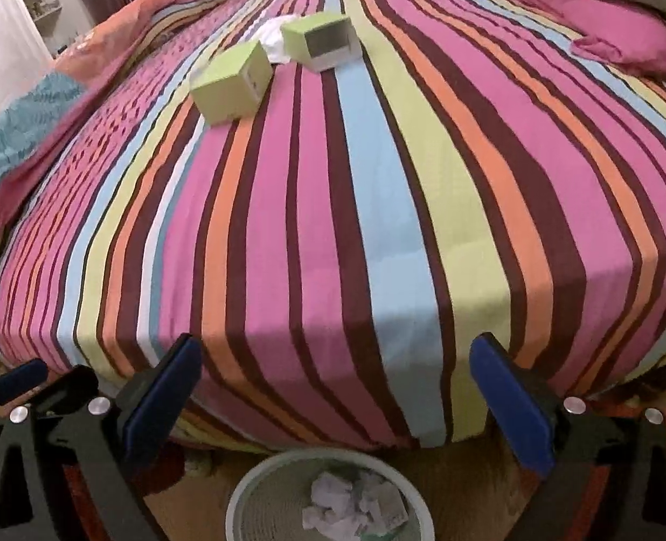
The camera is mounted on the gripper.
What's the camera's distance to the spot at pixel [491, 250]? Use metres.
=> 0.155
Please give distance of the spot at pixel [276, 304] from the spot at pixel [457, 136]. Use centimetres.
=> 15.7
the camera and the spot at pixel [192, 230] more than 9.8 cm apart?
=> Yes
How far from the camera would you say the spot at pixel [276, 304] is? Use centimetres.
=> 17.4
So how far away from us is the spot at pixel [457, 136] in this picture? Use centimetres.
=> 19.6
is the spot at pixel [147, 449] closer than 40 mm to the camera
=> No
